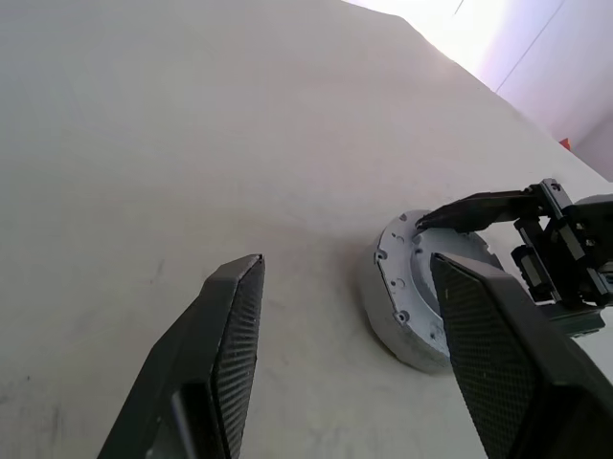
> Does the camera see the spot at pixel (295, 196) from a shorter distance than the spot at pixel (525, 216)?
nope
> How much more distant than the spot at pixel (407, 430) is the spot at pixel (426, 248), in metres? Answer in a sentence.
Taking the spot at pixel (407, 430) as the reference, the spot at pixel (426, 248) is farther away by 0.037 m.
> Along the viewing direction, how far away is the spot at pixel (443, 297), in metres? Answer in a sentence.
Along the camera's viewing axis, the spot at pixel (443, 297) is 0.098 m out.
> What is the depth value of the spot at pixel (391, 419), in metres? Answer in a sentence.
The camera is separated from the spot at pixel (391, 419) by 0.172 m.
